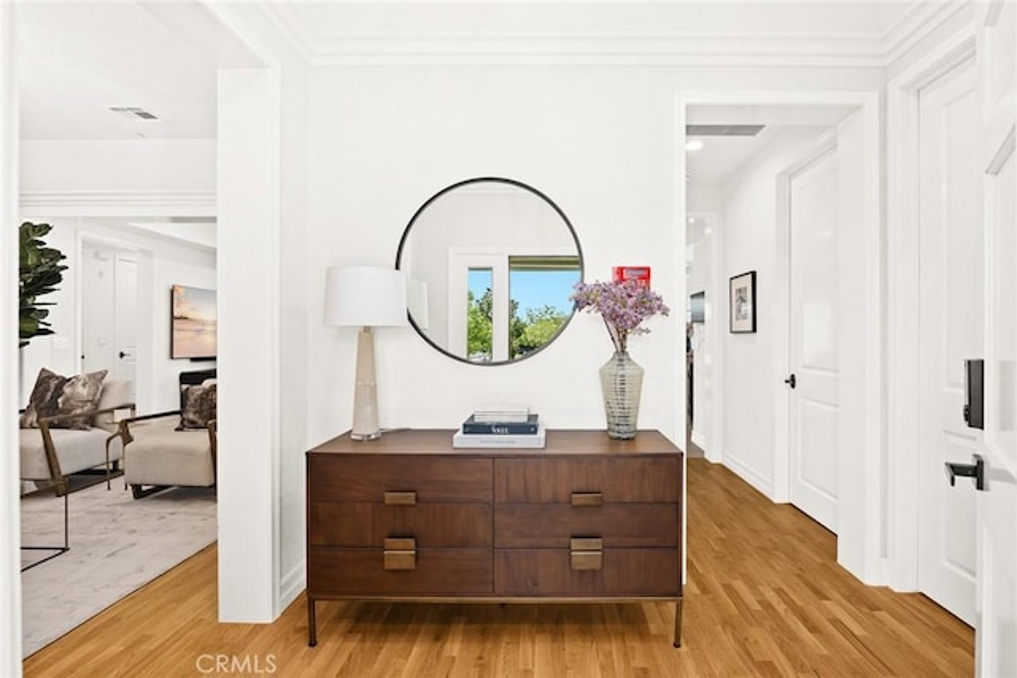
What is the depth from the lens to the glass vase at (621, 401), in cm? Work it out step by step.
Opposite edges: (622, 351), (622, 439)
Actual span across the line of sight ~ 36.1 cm
Span in pixels = 439 - 351 = 88 px
Focal length ~ 600 px
Depth = focal length * actual span / span in pixels = 600 * 36.1 / 88 = 246.1 cm
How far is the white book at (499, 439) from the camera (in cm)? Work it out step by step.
Opposite edges: (452, 442), (545, 436)
Actual span across the line of sight ~ 36.0 cm
Span in pixels = sqrt((545 - 452)**2 + (442 - 436)**2) = 93 px
Depth = focal length * actual span / span in pixels = 600 * 36.0 / 93 = 232.3 cm
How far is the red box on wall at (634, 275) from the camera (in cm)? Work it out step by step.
Opposite edges: (612, 273), (651, 277)
Actual span across the line of sight ~ 17.5 cm
Span in pixels = sqrt((651 - 612)**2 + (277 - 273)**2) = 39 px
Depth = focal length * actual span / span in pixels = 600 * 17.5 / 39 = 269.2 cm
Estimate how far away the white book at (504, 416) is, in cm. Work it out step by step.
Opposite edges: (471, 415), (529, 415)
Actual span across the line of sight ~ 23.7 cm
Span in pixels = 529 - 471 = 58 px
Depth = focal length * actual span / span in pixels = 600 * 23.7 / 58 = 245.2 cm
